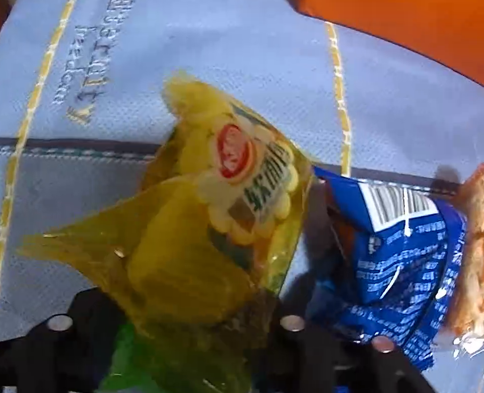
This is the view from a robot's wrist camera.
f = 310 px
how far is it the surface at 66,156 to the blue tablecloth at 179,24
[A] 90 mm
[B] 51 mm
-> A
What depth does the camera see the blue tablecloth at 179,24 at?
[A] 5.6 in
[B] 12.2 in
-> A
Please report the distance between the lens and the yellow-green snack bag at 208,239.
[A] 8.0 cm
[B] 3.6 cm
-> A
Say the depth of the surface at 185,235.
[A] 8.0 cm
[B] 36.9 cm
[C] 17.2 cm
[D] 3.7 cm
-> A
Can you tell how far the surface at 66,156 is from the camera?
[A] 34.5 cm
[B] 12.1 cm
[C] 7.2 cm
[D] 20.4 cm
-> B
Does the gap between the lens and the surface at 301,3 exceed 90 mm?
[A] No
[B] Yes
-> B
